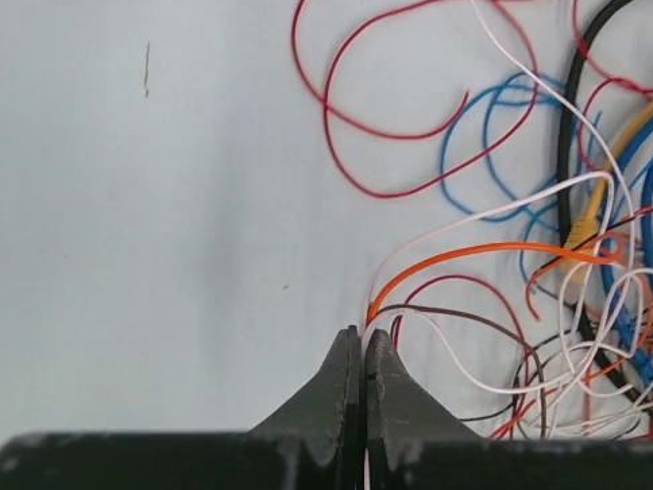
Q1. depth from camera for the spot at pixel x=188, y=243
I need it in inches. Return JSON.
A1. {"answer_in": 10.5}

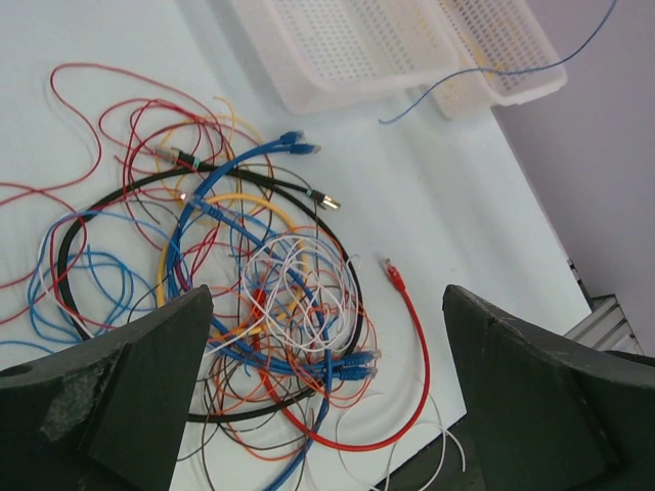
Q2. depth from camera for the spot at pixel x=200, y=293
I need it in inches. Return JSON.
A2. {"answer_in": 5.4}

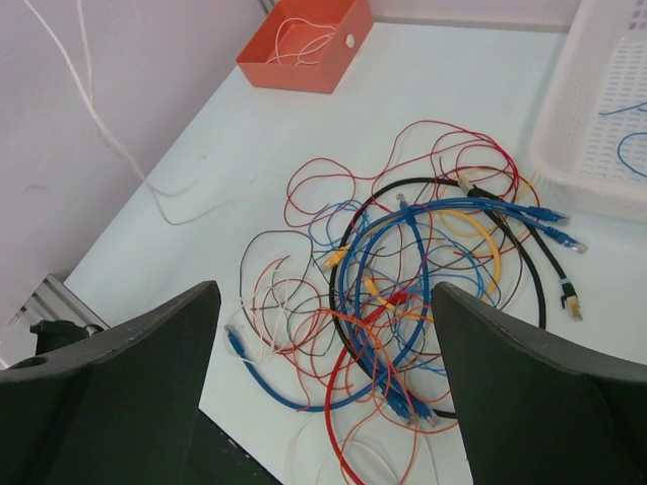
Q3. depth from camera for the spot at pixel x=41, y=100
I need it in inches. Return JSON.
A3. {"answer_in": 25.1}

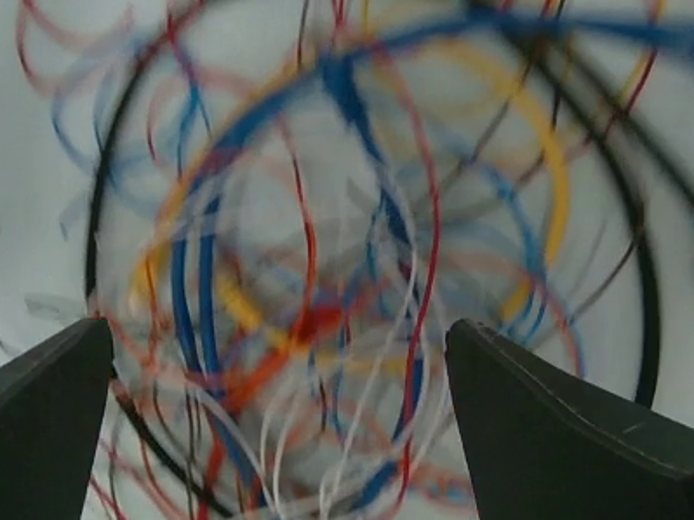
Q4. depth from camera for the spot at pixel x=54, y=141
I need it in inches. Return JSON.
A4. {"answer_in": 13.6}

